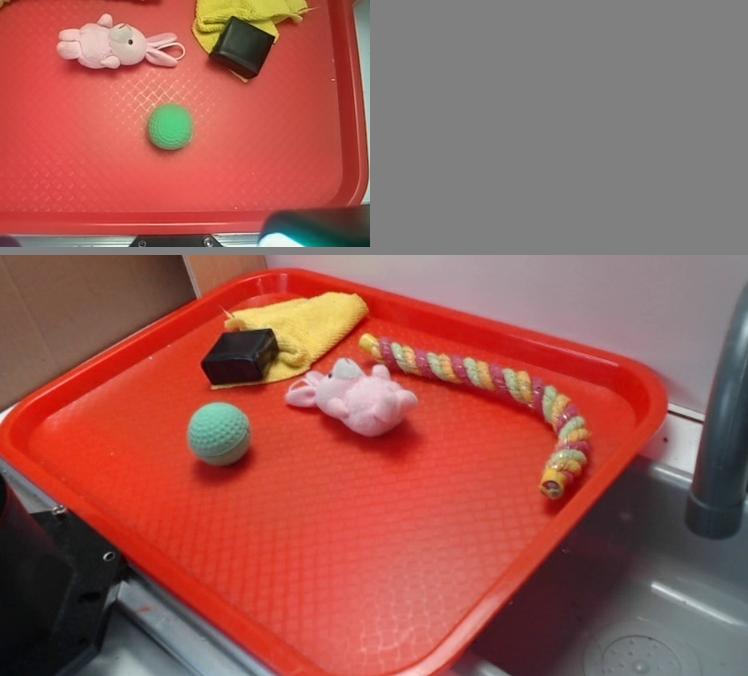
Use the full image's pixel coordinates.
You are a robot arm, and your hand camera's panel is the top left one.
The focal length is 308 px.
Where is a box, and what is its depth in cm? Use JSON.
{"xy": [242, 47], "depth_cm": 27.4}
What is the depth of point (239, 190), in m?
0.289
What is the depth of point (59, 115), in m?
0.292
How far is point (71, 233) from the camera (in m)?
0.277
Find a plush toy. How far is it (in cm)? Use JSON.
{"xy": [110, 47], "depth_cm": 27.1}
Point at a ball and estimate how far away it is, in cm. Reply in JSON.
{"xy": [172, 126], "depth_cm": 26.4}
